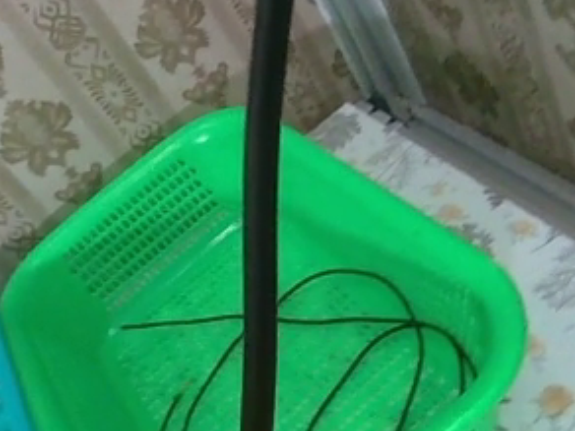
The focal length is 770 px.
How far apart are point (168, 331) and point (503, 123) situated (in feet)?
1.07

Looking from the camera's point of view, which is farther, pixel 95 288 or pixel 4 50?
pixel 95 288

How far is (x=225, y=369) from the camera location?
1.885 feet

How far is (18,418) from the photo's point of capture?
483 millimetres

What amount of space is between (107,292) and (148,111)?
16.1cm

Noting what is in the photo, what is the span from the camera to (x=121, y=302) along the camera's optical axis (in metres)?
0.66

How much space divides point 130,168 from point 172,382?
0.591ft

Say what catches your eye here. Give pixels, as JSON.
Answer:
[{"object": "black cable", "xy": [272, 134]}]

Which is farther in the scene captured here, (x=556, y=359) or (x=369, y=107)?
(x=369, y=107)

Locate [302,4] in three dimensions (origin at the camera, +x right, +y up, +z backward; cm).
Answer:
(1.2, 18.8, -68.8)

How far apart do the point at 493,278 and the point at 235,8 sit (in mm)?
361

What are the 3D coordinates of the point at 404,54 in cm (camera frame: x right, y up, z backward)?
(10.7, 14.9, -71.5)

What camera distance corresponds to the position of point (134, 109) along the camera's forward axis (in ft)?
2.15

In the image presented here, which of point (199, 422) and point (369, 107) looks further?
point (369, 107)

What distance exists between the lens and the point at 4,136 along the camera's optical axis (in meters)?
0.61

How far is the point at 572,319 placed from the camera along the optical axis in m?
0.49

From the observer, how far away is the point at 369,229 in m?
0.51

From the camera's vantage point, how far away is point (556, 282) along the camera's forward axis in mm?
510
